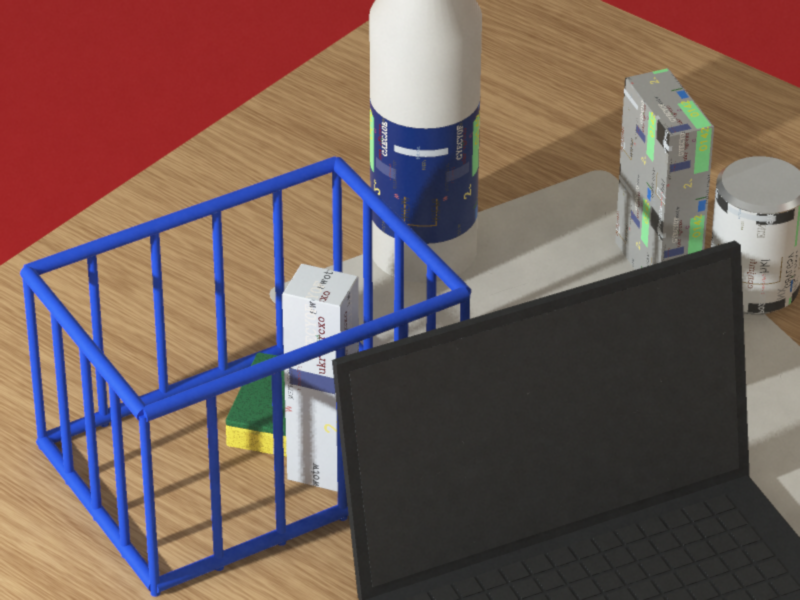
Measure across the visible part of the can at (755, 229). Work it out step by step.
True size ≈ 12.7 cm
Edges: (755, 157), (755, 314)
Size in pixels = 314 - 157 = 157 px
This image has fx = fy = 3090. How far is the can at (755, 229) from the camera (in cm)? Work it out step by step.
Depth = focal length * true size / size in pixels = 3090 * 12.7 / 157 = 250.0 cm
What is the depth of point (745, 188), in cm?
244.9
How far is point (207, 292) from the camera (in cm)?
252.1
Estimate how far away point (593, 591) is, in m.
2.23
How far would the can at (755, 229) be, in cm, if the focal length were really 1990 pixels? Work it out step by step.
Depth = focal length * true size / size in pixels = 1990 * 12.7 / 157 = 161.0 cm
